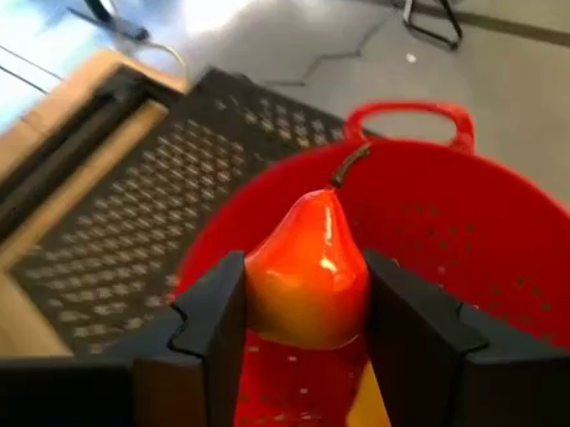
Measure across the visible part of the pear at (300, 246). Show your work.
True size: about 2.3 cm
Opposite edges: (259, 246), (356, 246)
Size in pixels = 356 - 259 = 97 px
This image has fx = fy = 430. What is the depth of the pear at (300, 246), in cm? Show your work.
Distance = focal length * true size / size in pixels = 430 * 2.3 / 97 = 10.2 cm
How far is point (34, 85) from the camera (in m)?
2.197
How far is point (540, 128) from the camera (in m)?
1.337
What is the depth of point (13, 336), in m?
0.422
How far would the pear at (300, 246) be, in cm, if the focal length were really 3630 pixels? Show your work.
Distance = focal length * true size / size in pixels = 3630 * 2.3 / 97 = 86.1 cm
